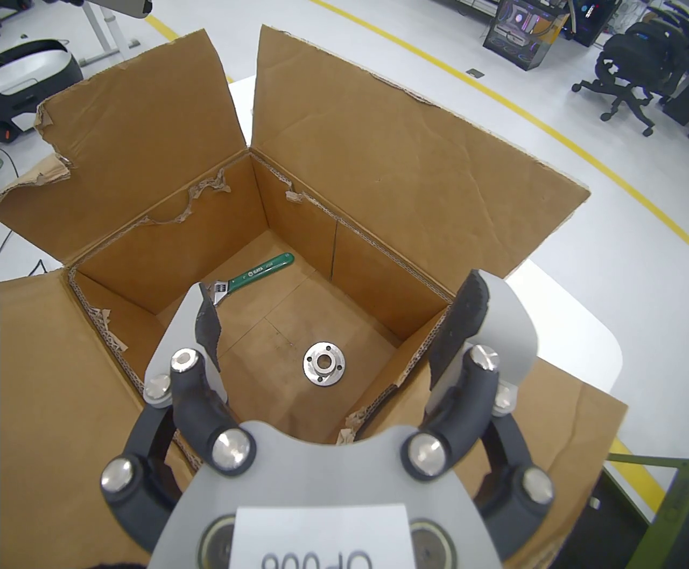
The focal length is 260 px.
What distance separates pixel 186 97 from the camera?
229 mm

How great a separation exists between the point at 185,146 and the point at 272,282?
0.695 feet

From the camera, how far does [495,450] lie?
0.241 feet

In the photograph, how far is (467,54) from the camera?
76.20 inches

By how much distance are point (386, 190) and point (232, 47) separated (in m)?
2.483

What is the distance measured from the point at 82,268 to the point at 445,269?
0.348 meters

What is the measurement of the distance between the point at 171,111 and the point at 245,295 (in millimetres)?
244

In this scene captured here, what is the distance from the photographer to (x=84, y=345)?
0.194 metres

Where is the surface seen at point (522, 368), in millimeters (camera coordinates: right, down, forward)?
(59, 28, 77)

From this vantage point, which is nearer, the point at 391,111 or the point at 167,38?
the point at 391,111

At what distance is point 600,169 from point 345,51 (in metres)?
1.923

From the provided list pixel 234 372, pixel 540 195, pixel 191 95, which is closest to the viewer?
pixel 540 195

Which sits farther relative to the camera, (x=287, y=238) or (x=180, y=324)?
(x=287, y=238)

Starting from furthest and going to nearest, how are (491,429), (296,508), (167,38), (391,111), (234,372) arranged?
(167,38)
(234,372)
(391,111)
(491,429)
(296,508)

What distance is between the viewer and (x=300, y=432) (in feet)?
1.030

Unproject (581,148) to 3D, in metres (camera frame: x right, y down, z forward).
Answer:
(1.613, -0.834, 1.511)

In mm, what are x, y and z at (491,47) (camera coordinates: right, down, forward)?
(1350, -1949, 1982)

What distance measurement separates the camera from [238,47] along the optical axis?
1.862m

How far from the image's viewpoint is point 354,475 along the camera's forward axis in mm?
54

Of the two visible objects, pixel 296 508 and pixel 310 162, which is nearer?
pixel 296 508

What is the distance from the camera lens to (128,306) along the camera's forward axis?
298 millimetres

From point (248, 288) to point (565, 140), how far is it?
7.215ft

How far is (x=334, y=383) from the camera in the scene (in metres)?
0.336
